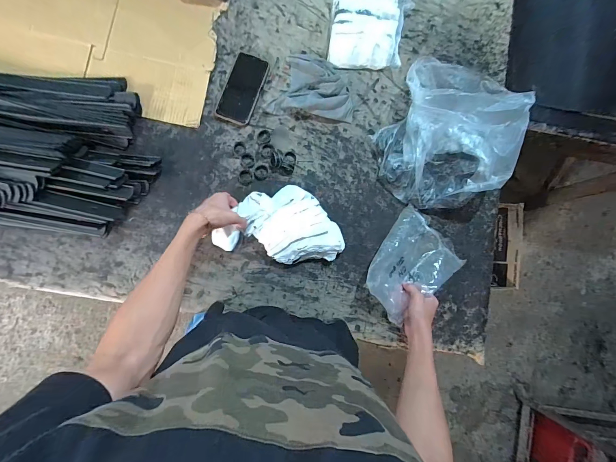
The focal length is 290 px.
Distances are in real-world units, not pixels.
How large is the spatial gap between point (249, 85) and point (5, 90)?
1.618ft

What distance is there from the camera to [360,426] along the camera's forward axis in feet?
0.782

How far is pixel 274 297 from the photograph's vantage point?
25.01 inches

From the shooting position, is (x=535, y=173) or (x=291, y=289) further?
(x=535, y=173)

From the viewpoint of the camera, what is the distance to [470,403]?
58.32 inches

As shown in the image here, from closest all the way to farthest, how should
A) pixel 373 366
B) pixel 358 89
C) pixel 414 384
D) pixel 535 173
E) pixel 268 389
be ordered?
pixel 268 389 → pixel 414 384 → pixel 358 89 → pixel 535 173 → pixel 373 366

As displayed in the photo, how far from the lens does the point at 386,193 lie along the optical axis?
680 mm

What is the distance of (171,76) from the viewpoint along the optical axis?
0.667 metres

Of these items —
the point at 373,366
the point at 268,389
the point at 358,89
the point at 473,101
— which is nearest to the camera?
the point at 268,389

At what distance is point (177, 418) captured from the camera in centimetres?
20.0

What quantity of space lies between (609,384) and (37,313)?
3.069m

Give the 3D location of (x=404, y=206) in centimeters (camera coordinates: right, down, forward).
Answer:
(22.4, -5.6, 67.2)

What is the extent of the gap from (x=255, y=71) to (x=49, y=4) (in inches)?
20.08

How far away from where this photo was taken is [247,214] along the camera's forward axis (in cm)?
60.1

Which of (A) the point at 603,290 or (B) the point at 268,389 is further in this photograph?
(A) the point at 603,290

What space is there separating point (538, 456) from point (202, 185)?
2.097 meters

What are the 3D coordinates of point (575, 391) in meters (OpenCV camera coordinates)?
(1.416, 0.849, 1.535)

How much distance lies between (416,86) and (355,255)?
37.4 cm

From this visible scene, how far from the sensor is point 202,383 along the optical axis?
24.4cm

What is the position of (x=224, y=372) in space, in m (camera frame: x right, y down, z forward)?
(-0.074, 0.125, 0.256)

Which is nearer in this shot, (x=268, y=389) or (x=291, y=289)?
(x=268, y=389)

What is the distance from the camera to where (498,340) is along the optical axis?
152.2 centimetres

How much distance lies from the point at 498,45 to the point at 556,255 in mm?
1334
